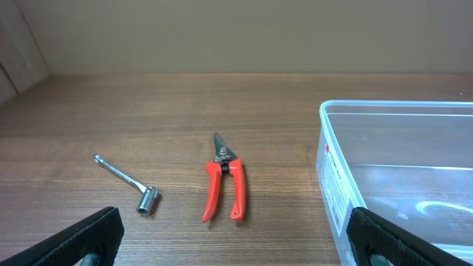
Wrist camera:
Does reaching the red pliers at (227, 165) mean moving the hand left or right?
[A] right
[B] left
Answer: B
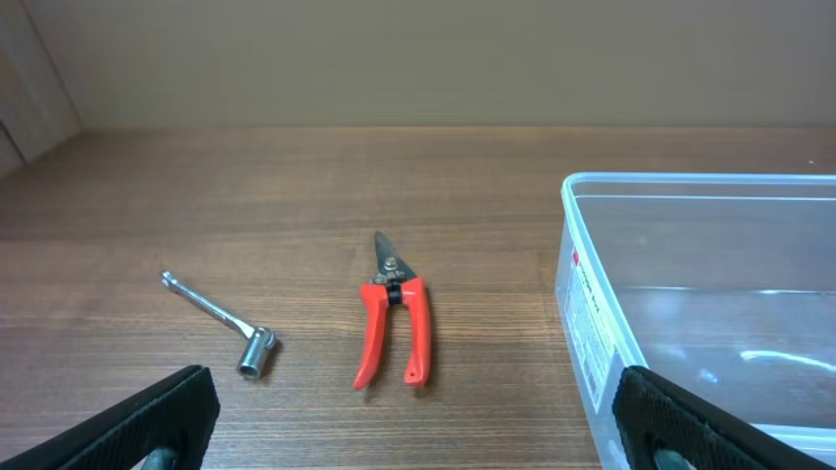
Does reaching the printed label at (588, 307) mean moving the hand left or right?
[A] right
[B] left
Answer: A
